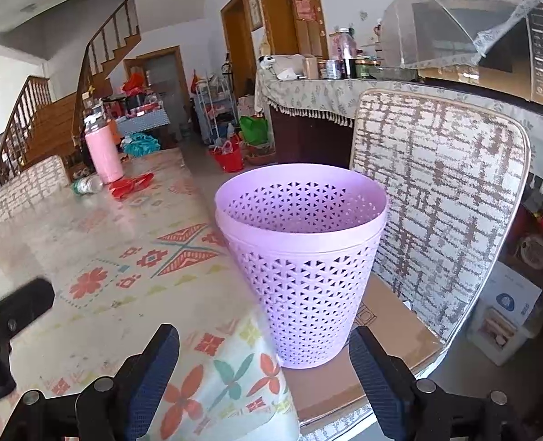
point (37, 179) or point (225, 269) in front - Point (225, 269)
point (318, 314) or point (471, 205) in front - Point (318, 314)
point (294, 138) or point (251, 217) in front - Point (251, 217)
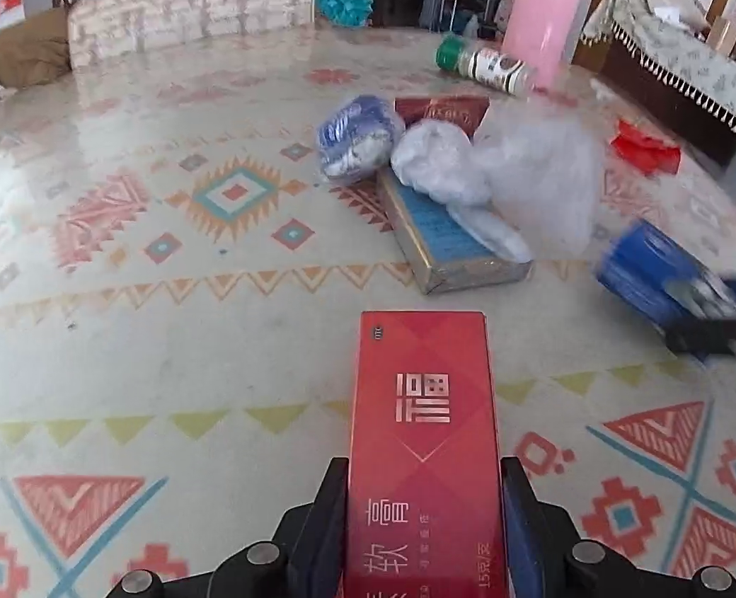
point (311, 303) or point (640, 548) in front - Point (640, 548)
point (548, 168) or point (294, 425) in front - Point (294, 425)
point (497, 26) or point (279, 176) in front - Point (279, 176)
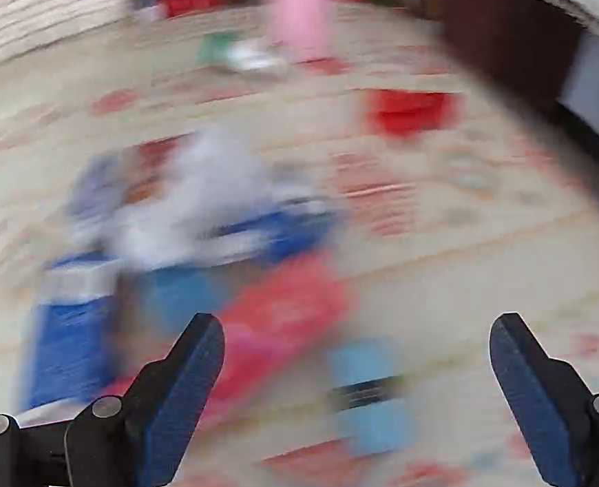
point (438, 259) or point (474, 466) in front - Point (474, 466)
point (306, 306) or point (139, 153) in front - Point (306, 306)
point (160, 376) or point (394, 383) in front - Point (160, 376)
